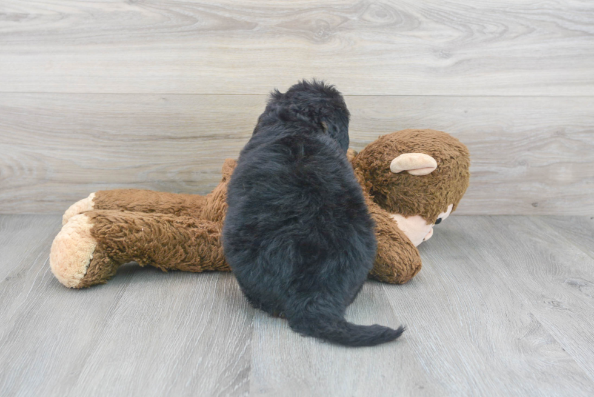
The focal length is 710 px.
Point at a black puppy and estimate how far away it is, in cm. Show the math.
Location: (302, 218)
Edge pixels: (288, 91), (317, 336)
Apparent size = √((317 − 288)² + (336 − 91)²) = 247 px
True size ≈ 30.5 cm
Depth = focal length × true size ÷ apparent size = 710 × 30.5 ÷ 247 = 87.7 cm
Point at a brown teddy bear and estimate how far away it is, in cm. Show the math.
Location: (195, 220)
Edge pixels: (53, 248), (468, 181)
Apparent size = √((468 − 53)² + (248 − 181)²) = 420 px
True size ≈ 60.8 cm
Depth = focal length × true size ÷ apparent size = 710 × 60.8 ÷ 420 = 102.8 cm
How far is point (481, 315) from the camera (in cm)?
91.5
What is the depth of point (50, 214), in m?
1.26
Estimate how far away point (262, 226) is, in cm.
86.2
